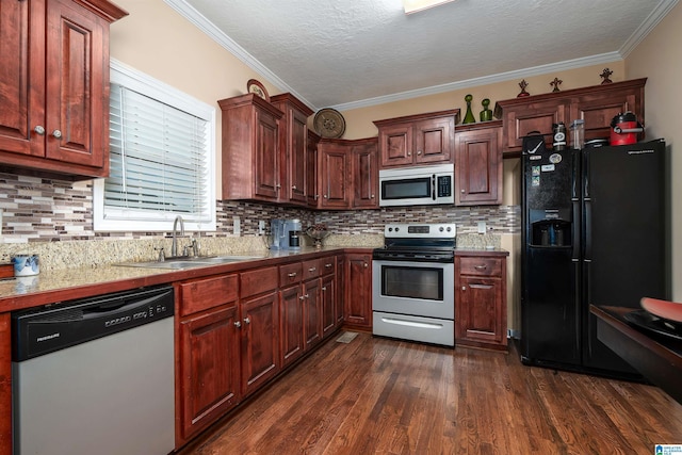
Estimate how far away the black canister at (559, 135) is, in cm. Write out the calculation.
Opposite edges: (559, 122), (559, 150)
Physical size ≈ 23.7 cm
Apparent size = 150 - 122 = 28 px
Focal length ≈ 300 px
Depth = focal length × physical size / apparent size = 300 × 23.7 / 28 = 253.9 cm
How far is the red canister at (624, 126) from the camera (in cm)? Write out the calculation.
Opposite edges: (627, 111), (627, 145)
Physical size ≈ 25.9 cm
Apparent size = 145 - 111 = 34 px
Depth = focal length × physical size / apparent size = 300 × 25.9 / 34 = 228.5 cm
